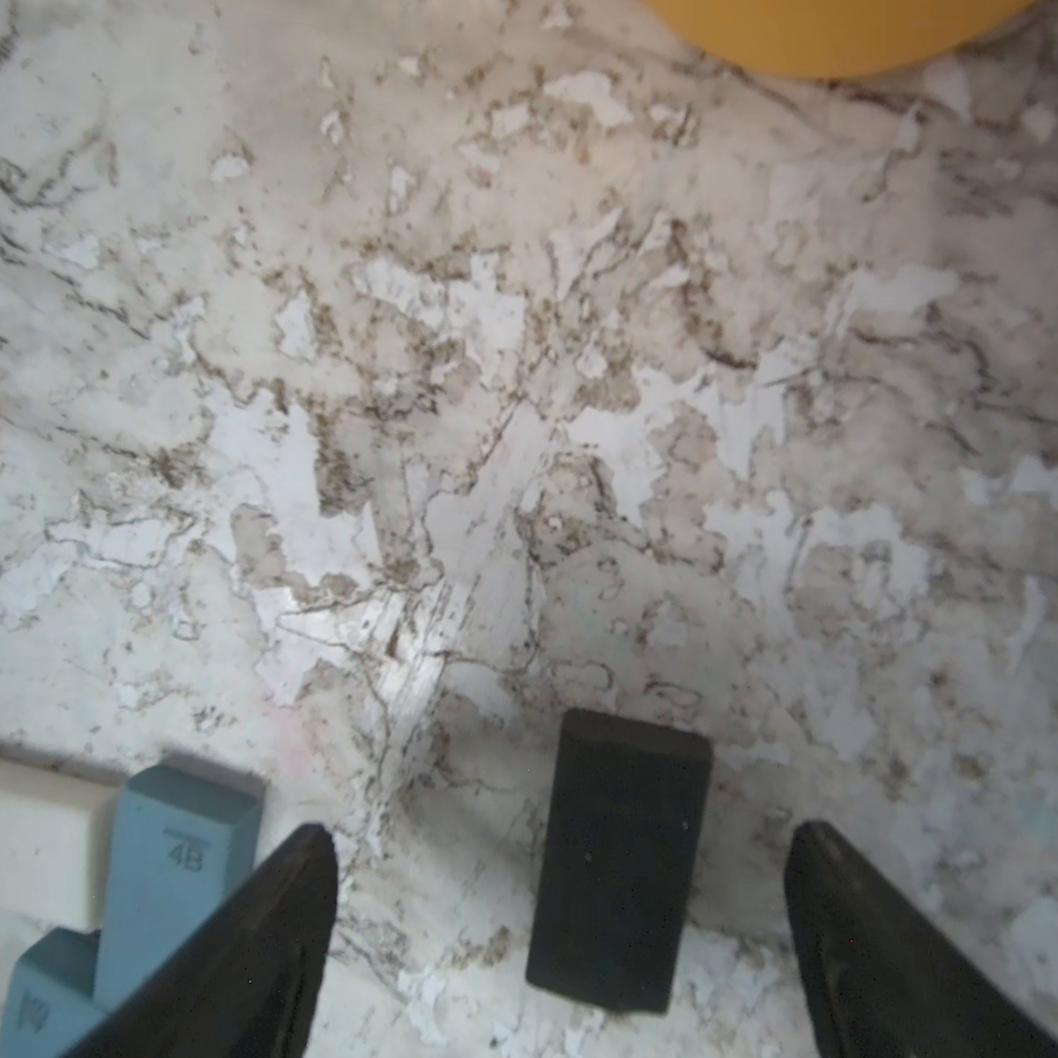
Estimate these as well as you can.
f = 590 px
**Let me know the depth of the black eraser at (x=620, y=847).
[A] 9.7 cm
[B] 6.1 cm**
[A] 9.7 cm

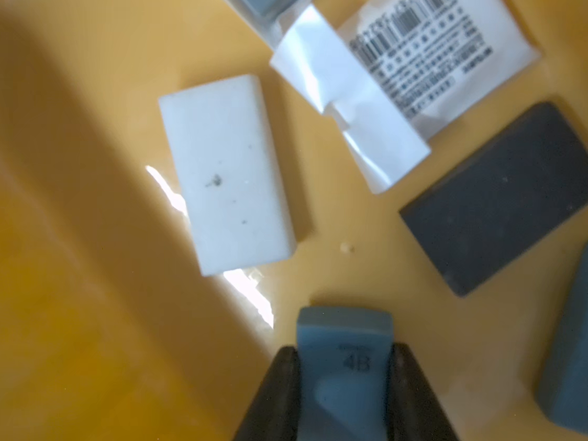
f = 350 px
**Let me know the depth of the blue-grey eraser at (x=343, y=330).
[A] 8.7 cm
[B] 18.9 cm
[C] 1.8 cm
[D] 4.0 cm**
[A] 8.7 cm

